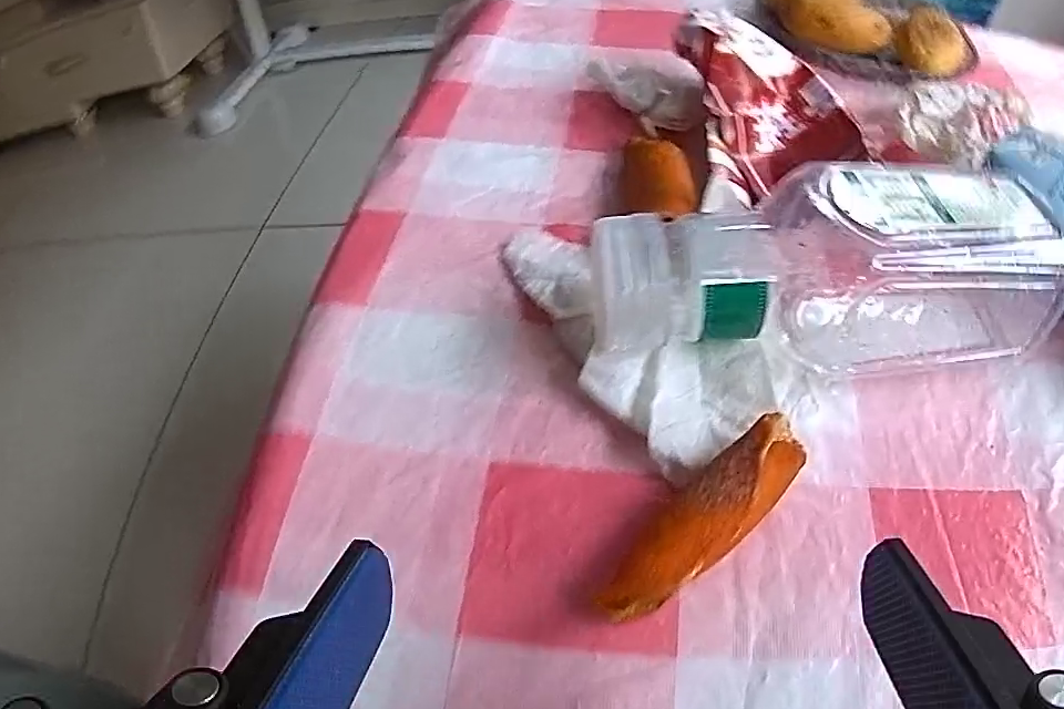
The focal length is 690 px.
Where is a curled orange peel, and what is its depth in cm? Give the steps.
Pixel: (699, 517)
Edge pixels: (671, 492), (725, 555)
Span in the image = √((725 − 671)² + (555 − 492)²) = 83 px
Real span ≈ 2.2 cm
Depth = focal length × real span / span in the image = 690 × 2.2 / 83 = 18.3 cm
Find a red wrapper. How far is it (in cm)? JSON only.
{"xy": [760, 102], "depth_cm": 29.0}
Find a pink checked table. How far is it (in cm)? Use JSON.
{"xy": [1015, 534], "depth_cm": 18.2}
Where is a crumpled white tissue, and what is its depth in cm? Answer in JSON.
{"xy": [661, 379], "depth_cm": 20.2}
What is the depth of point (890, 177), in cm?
19.9
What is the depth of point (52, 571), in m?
0.56
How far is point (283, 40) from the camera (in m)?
1.26
